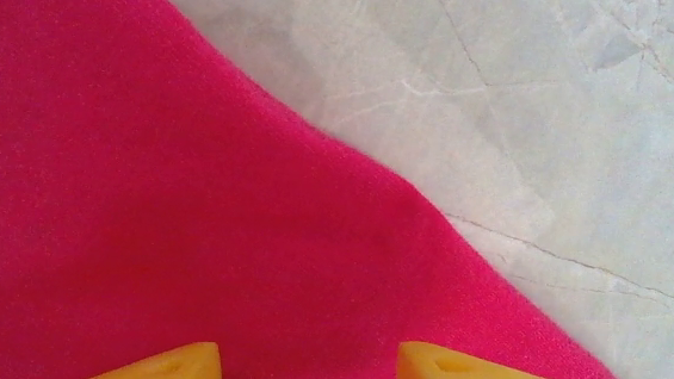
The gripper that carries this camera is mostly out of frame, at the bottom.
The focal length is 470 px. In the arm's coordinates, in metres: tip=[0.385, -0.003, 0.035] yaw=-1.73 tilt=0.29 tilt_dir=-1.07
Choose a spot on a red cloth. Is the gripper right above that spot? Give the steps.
Red cloth: pixel (133, 205)
Spot straight below the gripper: (298, 340)
Error right in the image: about -0.031 m
Error up in the image: about 0.034 m
Image right, in the arm's axes = (cos(yaw), sin(yaw)) = (cos(-1.73), sin(-1.73)) = (-0.159, -0.987)
Image up, in the arm's axes = (-sin(yaw), cos(yaw)) = (0.987, -0.159)
Move = error right * image right + error up * image up = -0.031 * (-0.159, -0.987) + 0.034 * (0.987, -0.159) = (0.038, 0.025) m
Target = tip + move = (0.385, -0.003) + (0.038, 0.025) = (0.423, 0.022) m
Length of the move = sqrt(0.038^2 + 0.025^2) = 0.045 m
Lined up (within 0.02 m)? 0.045 >= 0.02, so no
